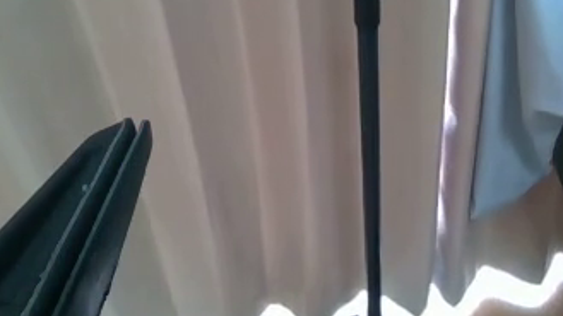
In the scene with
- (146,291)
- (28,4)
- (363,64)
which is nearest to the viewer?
(363,64)

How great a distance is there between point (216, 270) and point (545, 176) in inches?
23.65

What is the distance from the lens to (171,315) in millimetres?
1165

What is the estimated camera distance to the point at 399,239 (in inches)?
40.98

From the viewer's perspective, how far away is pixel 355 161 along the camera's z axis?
958 millimetres

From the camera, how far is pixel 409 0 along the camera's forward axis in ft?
2.48

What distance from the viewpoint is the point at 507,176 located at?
0.94 meters

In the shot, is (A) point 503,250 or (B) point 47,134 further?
(A) point 503,250

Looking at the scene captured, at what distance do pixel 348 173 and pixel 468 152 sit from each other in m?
0.20

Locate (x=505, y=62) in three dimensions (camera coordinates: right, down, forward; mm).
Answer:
(324, -139, 795)

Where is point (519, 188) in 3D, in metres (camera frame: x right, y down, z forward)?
(0.417, 0.054, 0.961)

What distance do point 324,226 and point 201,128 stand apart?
0.29m

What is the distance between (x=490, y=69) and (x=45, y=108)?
0.64 meters

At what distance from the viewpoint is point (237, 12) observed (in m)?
0.79

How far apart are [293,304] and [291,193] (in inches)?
12.30

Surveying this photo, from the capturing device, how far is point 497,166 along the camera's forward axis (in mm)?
920

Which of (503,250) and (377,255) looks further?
(503,250)

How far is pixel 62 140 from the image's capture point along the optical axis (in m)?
0.85

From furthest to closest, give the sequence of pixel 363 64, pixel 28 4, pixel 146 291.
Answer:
pixel 146 291 → pixel 28 4 → pixel 363 64

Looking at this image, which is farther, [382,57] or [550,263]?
[550,263]

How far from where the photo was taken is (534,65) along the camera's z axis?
0.71 meters

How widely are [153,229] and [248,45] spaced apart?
15.77 inches

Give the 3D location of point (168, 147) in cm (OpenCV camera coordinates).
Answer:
(-16.9, -1.6, 86.0)
